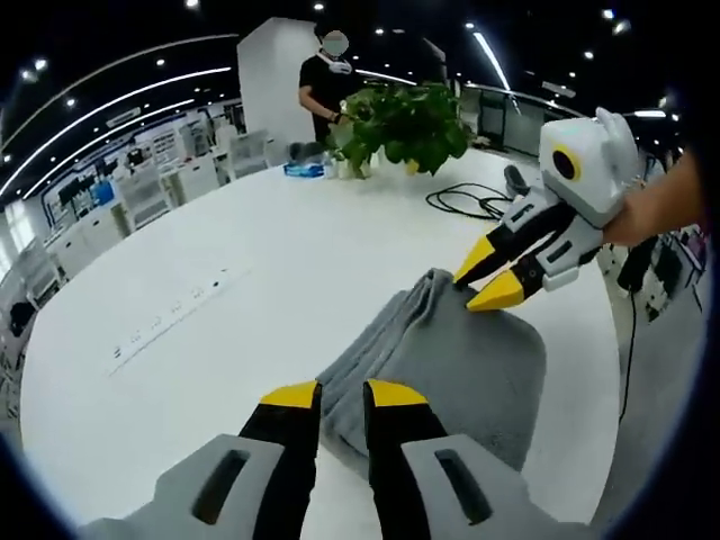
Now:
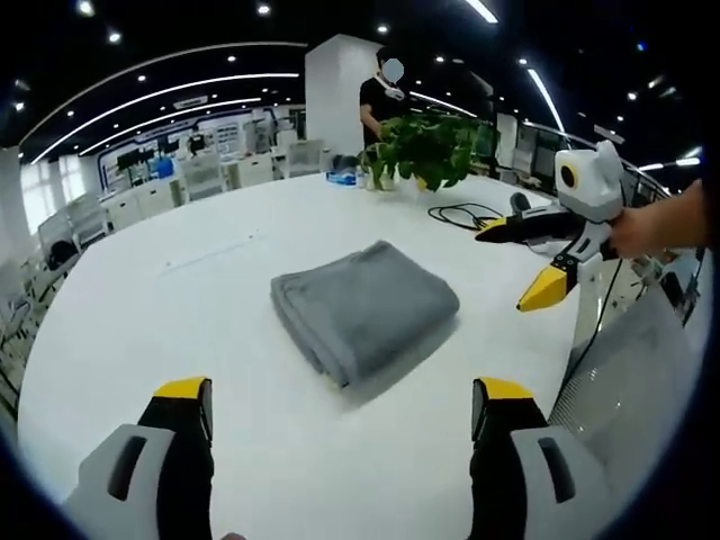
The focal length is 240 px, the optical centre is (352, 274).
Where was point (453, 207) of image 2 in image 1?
[450, 190]
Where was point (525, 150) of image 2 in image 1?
[470, 111]
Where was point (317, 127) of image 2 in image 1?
[256, 119]
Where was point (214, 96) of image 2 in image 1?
[146, 106]
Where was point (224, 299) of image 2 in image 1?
[222, 422]
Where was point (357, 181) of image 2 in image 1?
[325, 171]
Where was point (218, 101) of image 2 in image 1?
[151, 111]
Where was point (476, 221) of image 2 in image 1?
[483, 205]
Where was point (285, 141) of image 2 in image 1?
[224, 138]
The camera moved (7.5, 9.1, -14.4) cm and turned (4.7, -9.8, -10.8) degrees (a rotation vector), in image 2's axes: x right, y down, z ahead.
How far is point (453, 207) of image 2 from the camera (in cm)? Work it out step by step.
Match in image 1: (450, 190)
Lens distortion: too large to triangulate
Estimated depth ≈ 70.6 cm
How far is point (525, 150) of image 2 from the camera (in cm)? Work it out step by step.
Match in image 1: (470, 111)
Lens distortion: too large to triangulate
Estimated depth ≈ 448.6 cm
